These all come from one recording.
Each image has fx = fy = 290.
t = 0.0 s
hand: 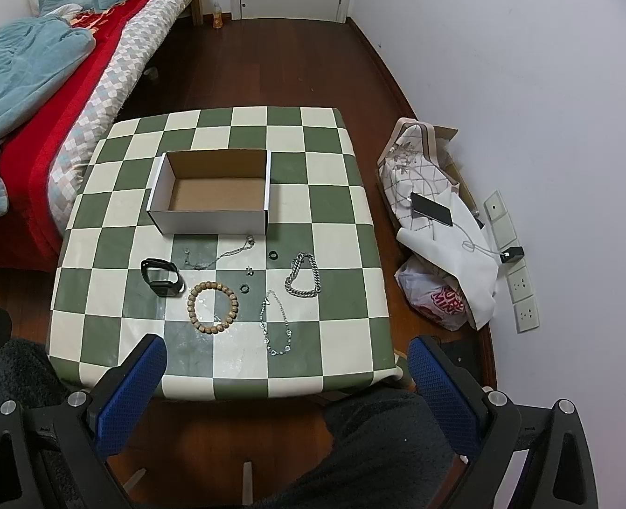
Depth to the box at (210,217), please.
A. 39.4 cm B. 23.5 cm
A

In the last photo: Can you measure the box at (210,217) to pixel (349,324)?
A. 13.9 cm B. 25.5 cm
B

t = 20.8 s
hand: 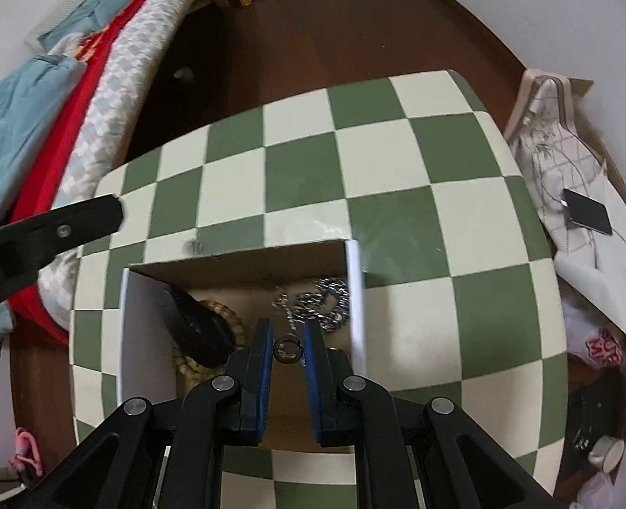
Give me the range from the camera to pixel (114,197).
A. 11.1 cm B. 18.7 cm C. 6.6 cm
A

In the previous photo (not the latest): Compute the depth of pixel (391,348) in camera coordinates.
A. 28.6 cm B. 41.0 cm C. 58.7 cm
B

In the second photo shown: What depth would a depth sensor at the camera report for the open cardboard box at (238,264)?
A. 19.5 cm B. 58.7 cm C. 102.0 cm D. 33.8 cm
A

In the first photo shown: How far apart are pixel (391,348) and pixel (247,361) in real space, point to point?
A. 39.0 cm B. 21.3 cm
B

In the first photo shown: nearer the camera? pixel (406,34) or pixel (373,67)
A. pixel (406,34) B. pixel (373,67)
A

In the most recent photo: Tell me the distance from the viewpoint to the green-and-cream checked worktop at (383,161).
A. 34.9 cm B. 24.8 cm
B

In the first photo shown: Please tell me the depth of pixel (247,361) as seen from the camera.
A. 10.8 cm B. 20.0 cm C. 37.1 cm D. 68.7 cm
C

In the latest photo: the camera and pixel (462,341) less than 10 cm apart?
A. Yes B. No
B

